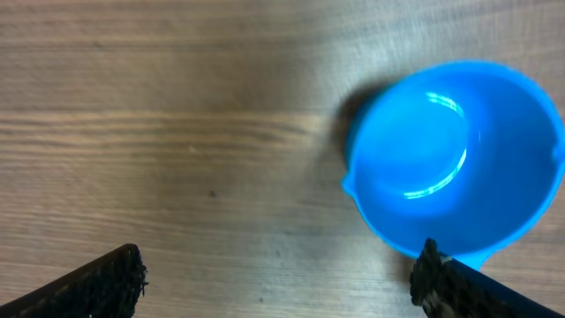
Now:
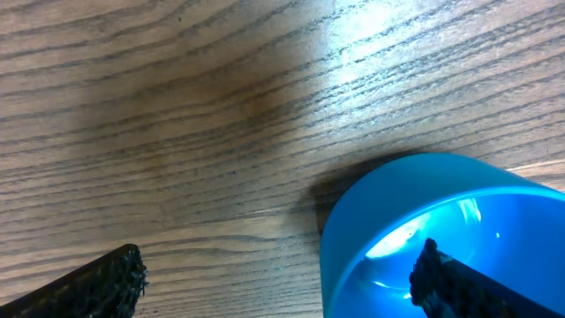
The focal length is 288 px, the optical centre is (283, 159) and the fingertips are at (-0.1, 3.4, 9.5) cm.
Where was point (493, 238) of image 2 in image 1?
[477, 143]
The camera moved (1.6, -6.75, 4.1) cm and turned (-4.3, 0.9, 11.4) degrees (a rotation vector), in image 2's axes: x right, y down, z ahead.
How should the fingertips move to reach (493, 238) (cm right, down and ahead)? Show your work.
Same point in image 1: (477, 143)
Lens distortion: small
With the camera's turn undone = (477, 143) rotated by (4.3, -0.9, -11.4) degrees = (464, 84)
Shift in y = 84 - 238 = -154 px
Pixels from centre = 84 - 159 = -75 px
Depth = (focal length * move down - pixels from centre * move ahead) / shift = (288 * (-6.75) - (-75) * 4.1) / (-154) = (-1944 - (-307.5)) / (-154) = -1636.5 / (-154) = 10.6 cm
Right of the camera: about 7.9 cm
Down from the camera: about 3.0 cm
Offset = (right, down, depth) - fingertips = (7.9, 3.0, 10.6) - (-0.1, 3.4, 9.5) = (8.0, -0.4, 1.1) cm
If I closed now, would that point be between the fingertips? no
